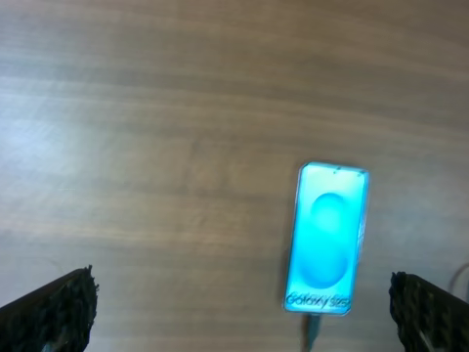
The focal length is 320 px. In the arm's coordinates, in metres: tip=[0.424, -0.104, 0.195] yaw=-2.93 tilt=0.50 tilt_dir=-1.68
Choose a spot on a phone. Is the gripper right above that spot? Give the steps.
Phone: at (332, 187)
Going straight down, the gripper lands at: (212, 215)
Offset right in the picture: about 0.117 m
Offset up in the picture: about 0.027 m
Picture right, in the arm's axes = (cos(yaw), sin(yaw)) = (cos(-2.93), sin(-2.93)) = (-0.978, -0.210)
Picture up, in the arm's axes = (-sin(yaw), cos(yaw)) = (0.210, -0.978)
Move = offset right * picture right + offset up * picture up = 0.117 * (-0.978, -0.210) + 0.027 * (0.210, -0.978) = (-0.109, -0.051) m
Target = tip + move = (0.424, -0.104) + (-0.109, -0.051) = (0.315, -0.155) m
Distance to move = sqrt((-0.109)^2 + (-0.051)^2) = 0.120 m
Lined up (within 0.02 m)? 0.120 >= 0.02, so no
